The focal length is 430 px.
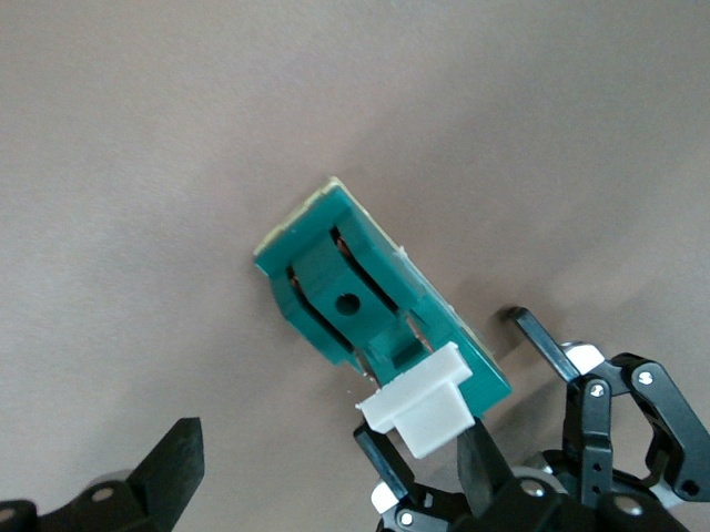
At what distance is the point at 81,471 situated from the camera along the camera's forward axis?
0.216m

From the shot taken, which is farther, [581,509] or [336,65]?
[336,65]

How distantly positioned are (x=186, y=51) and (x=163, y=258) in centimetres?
8.2

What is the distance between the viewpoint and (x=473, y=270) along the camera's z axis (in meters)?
0.197

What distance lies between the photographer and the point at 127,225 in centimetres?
17.5

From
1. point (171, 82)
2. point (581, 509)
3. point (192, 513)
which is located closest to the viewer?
point (581, 509)

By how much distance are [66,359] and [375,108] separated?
177 mm

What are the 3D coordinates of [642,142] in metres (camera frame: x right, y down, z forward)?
(0.123, -0.054, 0.184)

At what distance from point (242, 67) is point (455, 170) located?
93 millimetres

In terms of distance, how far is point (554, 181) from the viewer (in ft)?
0.610

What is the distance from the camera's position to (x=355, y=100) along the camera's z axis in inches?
6.57

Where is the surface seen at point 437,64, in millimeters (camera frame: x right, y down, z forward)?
(31, -79, 165)

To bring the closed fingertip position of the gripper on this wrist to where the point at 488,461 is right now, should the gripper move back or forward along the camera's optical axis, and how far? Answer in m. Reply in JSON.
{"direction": "back", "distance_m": 0.047}

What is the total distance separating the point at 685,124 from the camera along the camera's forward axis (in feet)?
0.599

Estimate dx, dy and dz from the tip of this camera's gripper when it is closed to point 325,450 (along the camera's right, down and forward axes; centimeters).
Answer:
(-0.6, 3.7, 6.2)

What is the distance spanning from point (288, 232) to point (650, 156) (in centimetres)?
16.0

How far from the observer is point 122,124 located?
162 mm

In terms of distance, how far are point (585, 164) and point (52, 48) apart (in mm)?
212

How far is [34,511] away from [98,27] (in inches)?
6.00

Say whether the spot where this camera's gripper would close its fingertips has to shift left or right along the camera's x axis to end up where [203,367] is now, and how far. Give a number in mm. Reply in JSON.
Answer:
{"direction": "left", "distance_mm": 62}

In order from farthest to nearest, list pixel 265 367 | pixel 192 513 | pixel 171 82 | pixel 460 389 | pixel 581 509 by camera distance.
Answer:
pixel 192 513
pixel 265 367
pixel 460 389
pixel 171 82
pixel 581 509

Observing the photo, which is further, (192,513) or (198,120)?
(192,513)

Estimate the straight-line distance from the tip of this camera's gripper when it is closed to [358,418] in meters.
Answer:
0.060

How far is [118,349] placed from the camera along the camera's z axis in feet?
0.639

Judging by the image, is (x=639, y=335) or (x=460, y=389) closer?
(x=460, y=389)

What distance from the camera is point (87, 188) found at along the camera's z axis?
0.169 metres

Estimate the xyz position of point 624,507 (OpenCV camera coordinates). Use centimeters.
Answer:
(5.8, 5.2, 9.3)
